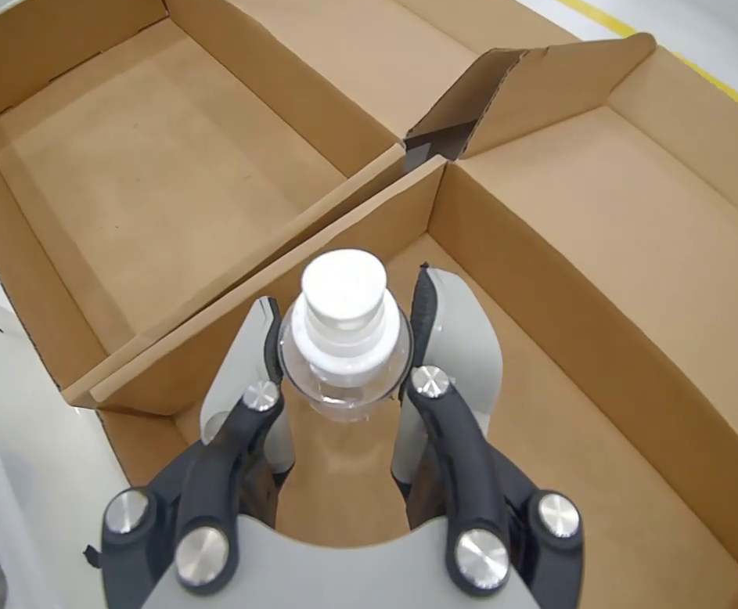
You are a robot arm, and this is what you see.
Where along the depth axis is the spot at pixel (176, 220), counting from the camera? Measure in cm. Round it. 26
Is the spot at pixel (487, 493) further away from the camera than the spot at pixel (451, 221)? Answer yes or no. no
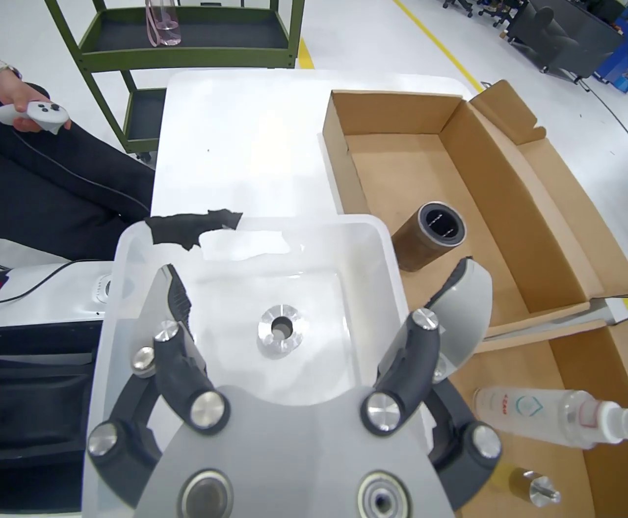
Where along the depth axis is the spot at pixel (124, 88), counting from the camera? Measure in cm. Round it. 124
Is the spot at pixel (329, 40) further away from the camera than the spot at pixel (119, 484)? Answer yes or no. yes
